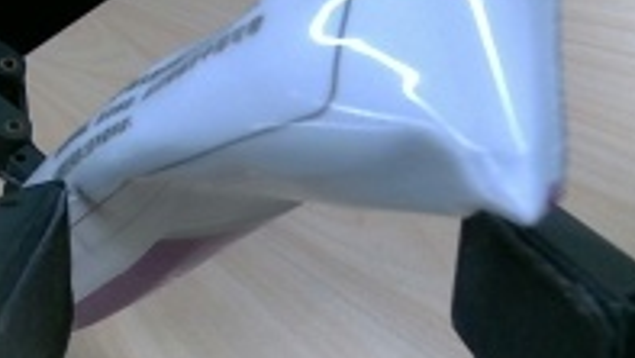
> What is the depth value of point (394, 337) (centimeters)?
23
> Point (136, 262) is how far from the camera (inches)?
5
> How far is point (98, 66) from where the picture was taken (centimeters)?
47
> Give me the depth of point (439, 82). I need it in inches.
3
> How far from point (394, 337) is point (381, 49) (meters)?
0.16
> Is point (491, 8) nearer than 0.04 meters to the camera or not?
No
